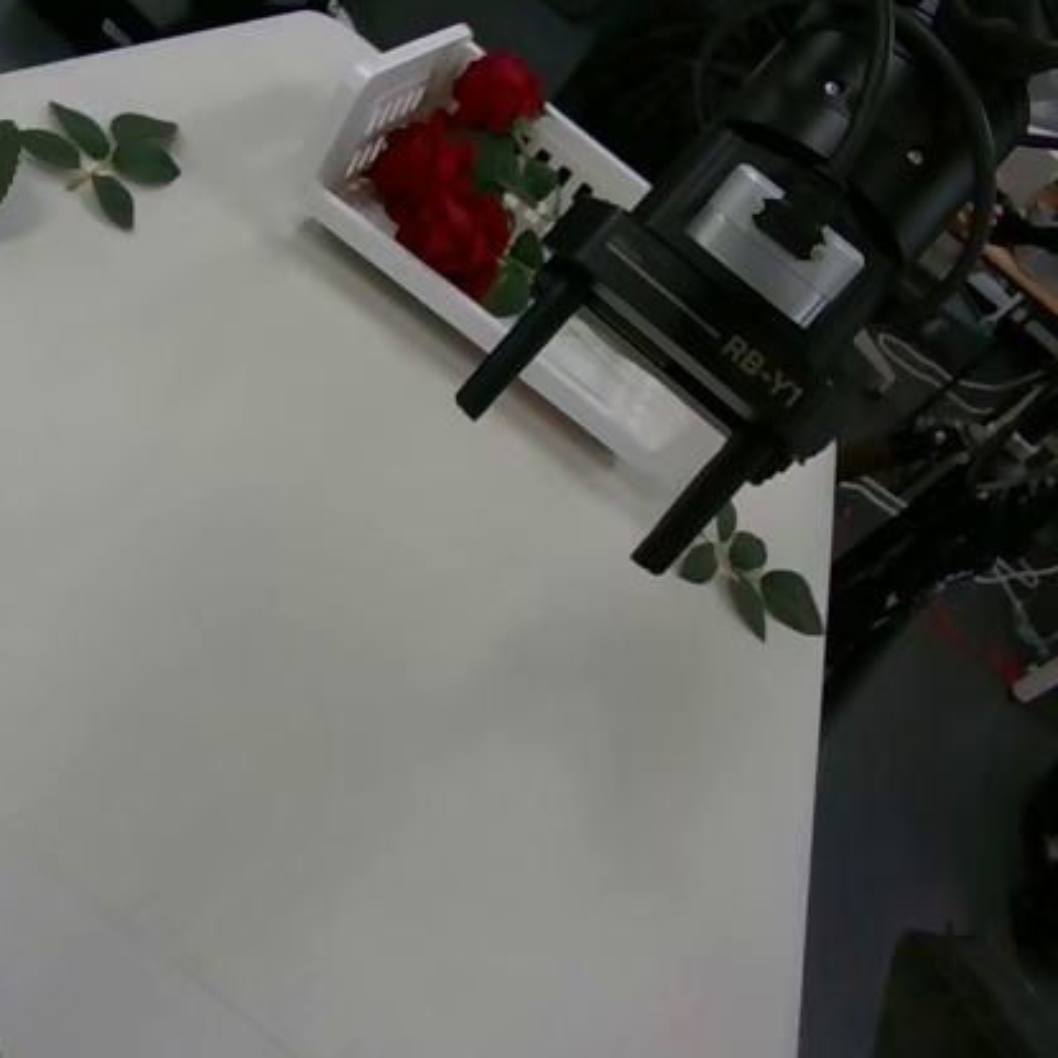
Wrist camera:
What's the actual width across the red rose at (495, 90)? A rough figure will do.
7 centimetres or so.

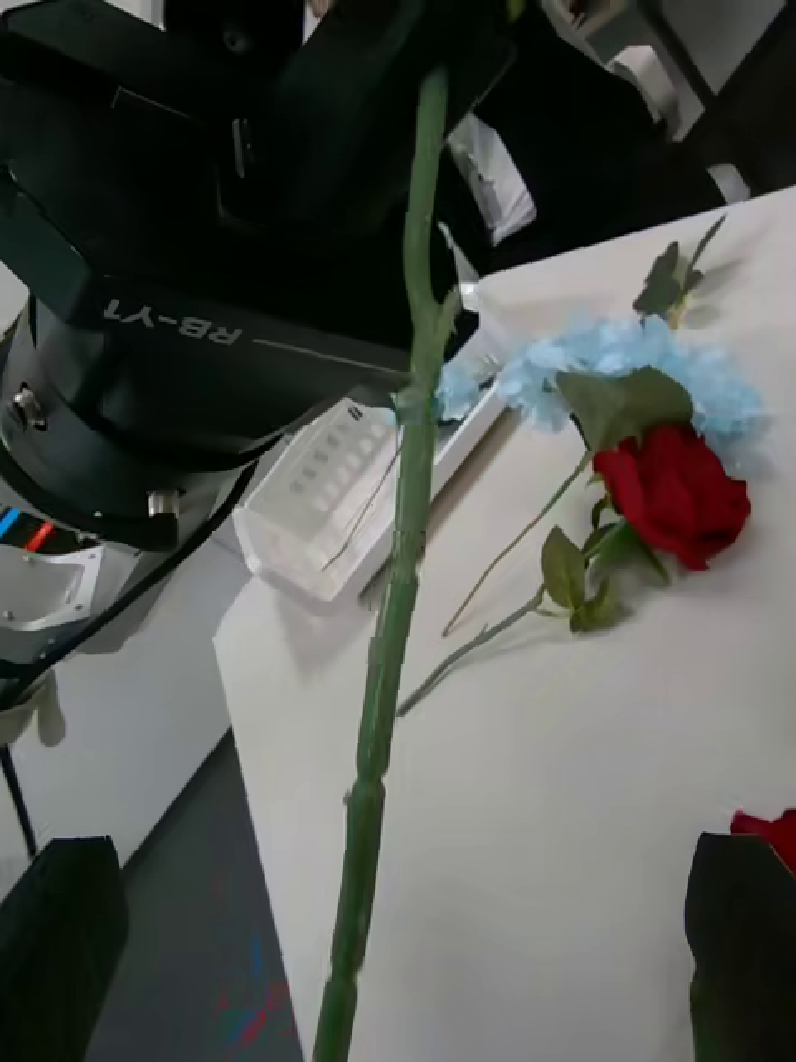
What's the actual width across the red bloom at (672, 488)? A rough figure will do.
6 centimetres or so.

